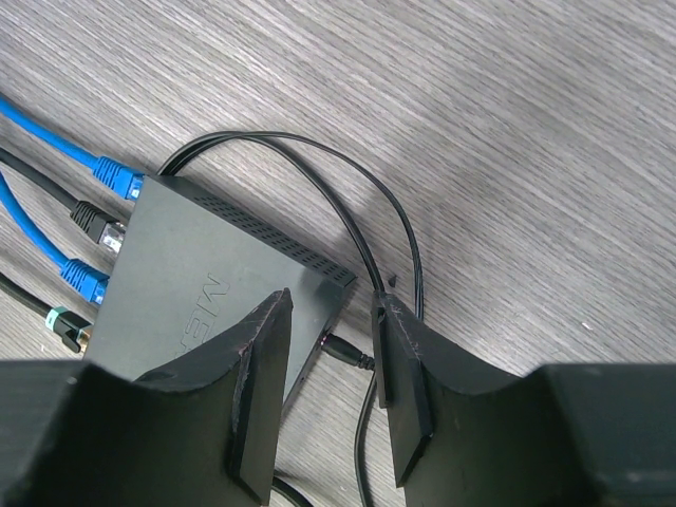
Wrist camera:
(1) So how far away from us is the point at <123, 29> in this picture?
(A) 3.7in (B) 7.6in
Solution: B
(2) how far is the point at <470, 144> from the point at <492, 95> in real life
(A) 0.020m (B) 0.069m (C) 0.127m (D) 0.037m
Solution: A
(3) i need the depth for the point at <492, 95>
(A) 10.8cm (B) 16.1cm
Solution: B
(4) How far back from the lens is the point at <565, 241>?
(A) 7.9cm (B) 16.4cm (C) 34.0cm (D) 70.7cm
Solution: B
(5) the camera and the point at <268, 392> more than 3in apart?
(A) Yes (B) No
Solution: A
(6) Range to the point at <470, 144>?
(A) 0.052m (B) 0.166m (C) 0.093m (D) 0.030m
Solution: B
